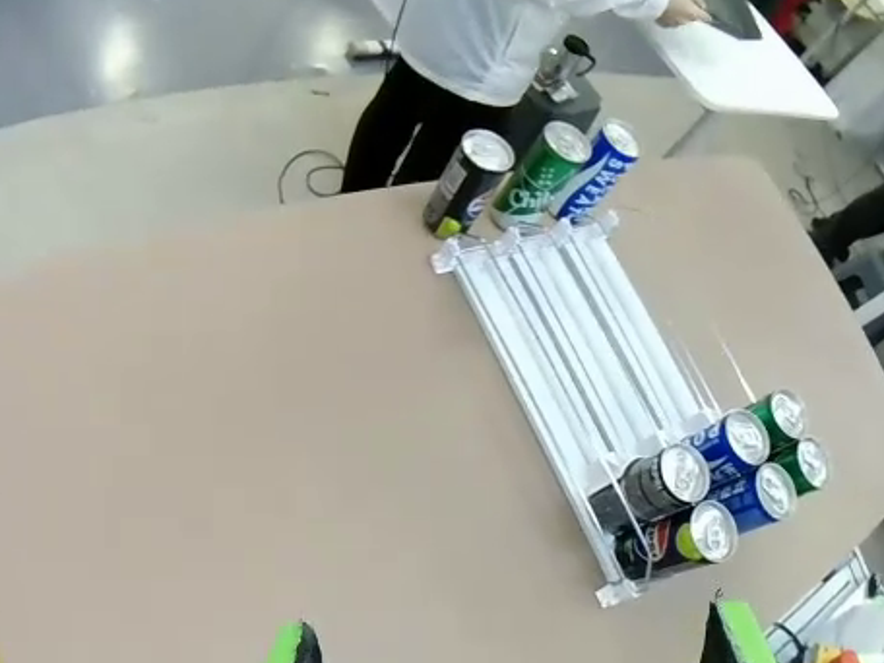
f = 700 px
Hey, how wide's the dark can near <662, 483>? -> 5.4 cm
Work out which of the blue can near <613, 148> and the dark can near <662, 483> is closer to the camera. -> the dark can
